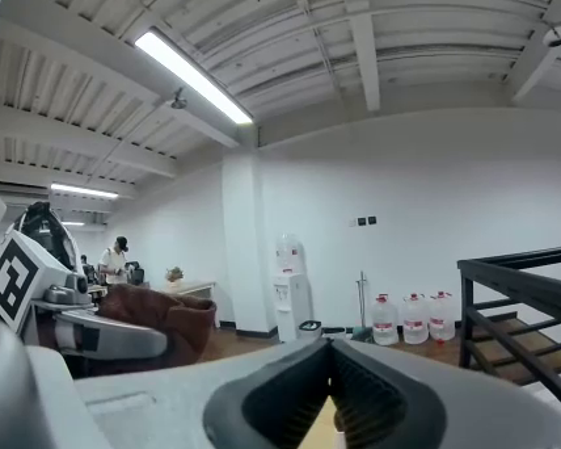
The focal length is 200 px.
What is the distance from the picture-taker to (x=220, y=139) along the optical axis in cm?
250.9

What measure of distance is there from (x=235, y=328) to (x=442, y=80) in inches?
168.97

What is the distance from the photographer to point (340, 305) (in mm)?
2104

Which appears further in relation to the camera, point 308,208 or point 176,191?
point 176,191

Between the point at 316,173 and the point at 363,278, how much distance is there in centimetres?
136.2

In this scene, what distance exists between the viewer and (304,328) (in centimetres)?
199.3

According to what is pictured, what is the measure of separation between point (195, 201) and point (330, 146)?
2.213m

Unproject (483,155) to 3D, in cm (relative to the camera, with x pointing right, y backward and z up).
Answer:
(221.5, -146.6, 84.9)

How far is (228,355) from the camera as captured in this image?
6.767 ft

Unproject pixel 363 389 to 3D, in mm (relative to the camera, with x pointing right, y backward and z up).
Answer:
(36, -73, -81)

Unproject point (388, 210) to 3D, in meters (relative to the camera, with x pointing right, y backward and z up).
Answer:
(1.172, -1.965, 0.166)

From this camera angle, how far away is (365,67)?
1.453m

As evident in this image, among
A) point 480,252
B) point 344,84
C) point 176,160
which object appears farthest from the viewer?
point 176,160

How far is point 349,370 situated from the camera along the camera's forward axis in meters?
0.085

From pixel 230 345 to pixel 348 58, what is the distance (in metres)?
3.446

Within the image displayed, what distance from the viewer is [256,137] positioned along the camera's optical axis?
2693 mm

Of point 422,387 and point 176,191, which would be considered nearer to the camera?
point 422,387

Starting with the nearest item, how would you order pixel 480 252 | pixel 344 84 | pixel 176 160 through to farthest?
pixel 480 252
pixel 344 84
pixel 176 160

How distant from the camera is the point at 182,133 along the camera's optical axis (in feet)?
9.016

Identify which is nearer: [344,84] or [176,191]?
[344,84]

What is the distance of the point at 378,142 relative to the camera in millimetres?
2059

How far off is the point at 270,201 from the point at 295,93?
134.0 centimetres

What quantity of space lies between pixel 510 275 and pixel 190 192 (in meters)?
3.685
